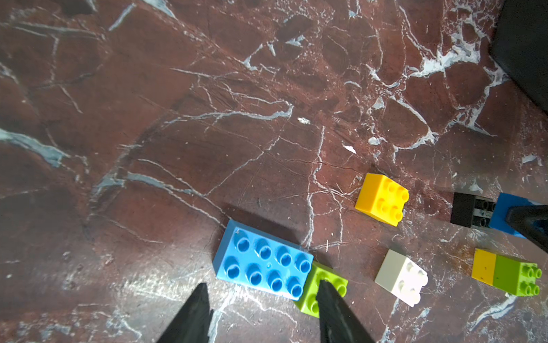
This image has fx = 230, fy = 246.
Need depth of pixel (179,109) from the camera. I need it in centimeters.
14.5 cm.
For the log: distance between pixel (307,190) and pixel (456,2), in centimeters?
25.0 cm.
Nearer to camera: pixel (307,190), or pixel (57,108)?
Pixel (57,108).
